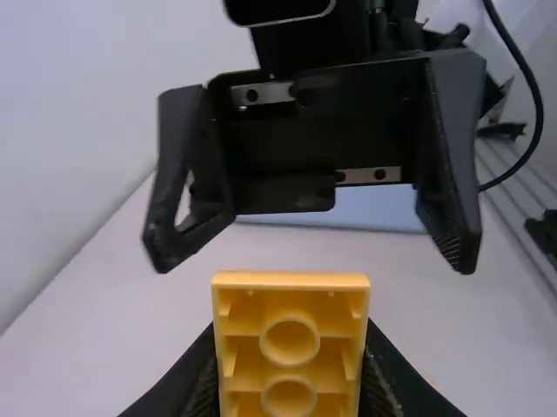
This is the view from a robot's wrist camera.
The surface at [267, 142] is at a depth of 16 cm.
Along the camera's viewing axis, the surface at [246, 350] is 8 cm out.
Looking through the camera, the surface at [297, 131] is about 15 cm away.
